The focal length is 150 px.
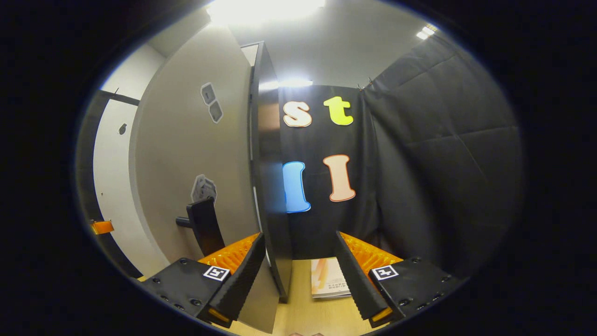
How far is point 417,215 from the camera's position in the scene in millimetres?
554

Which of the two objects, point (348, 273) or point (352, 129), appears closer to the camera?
point (348, 273)

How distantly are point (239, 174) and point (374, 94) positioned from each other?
3.524 feet

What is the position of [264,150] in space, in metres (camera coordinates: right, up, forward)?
(-0.084, 0.059, 0.351)

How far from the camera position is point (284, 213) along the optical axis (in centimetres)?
57.7

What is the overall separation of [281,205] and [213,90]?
0.473m

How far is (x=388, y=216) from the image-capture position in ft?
2.523

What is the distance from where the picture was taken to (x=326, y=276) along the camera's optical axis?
1.634 ft

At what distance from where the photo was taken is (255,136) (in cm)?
30.0

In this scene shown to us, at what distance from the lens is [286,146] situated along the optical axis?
35.07 inches

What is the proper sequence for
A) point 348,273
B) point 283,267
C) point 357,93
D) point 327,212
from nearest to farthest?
point 348,273, point 283,267, point 327,212, point 357,93

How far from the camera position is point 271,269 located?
32.6cm

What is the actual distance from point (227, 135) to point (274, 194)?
0.264 m

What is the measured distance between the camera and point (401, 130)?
25.81 inches

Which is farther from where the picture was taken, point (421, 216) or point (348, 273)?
point (421, 216)

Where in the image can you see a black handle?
[205, 226]

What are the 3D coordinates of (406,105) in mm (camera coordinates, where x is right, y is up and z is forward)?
(570, 400, 564)

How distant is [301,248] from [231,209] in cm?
81.2
